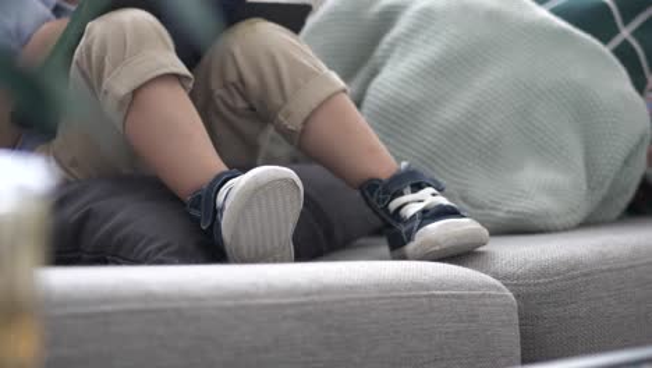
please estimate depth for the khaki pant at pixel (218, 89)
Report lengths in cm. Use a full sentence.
Along the camera's viewing axis, the khaki pant at pixel (218, 89) is 164.2 centimeters out.
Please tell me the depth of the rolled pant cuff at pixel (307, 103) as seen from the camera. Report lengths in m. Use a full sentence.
The rolled pant cuff at pixel (307, 103) lies at roughly 1.599 meters from the camera.
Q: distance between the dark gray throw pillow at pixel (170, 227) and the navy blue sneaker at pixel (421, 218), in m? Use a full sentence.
A straight line from the dark gray throw pillow at pixel (170, 227) to the navy blue sneaker at pixel (421, 218) would be 0.246 meters long.
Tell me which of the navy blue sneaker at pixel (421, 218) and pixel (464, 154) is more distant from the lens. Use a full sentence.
Between the navy blue sneaker at pixel (421, 218) and pixel (464, 154), the more distant from the lens is pixel (464, 154).
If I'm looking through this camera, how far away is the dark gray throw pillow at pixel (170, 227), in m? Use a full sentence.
The z-distance from the camera to the dark gray throw pillow at pixel (170, 227) is 1.457 meters.
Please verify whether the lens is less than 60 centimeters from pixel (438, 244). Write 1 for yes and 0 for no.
0
